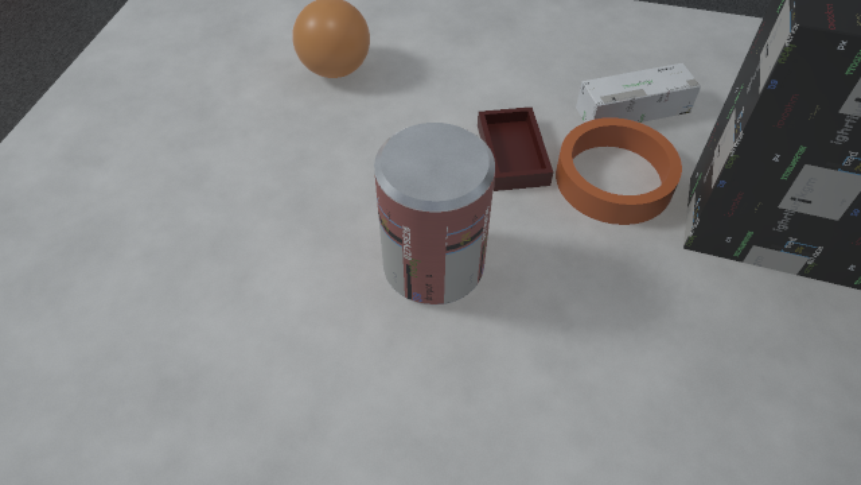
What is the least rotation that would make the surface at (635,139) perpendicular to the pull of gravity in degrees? 90
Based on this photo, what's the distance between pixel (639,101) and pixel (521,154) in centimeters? 11.0
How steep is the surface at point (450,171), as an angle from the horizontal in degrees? 0
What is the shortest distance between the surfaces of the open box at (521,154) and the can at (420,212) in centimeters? 5.0
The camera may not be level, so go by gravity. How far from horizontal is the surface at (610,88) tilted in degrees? 0
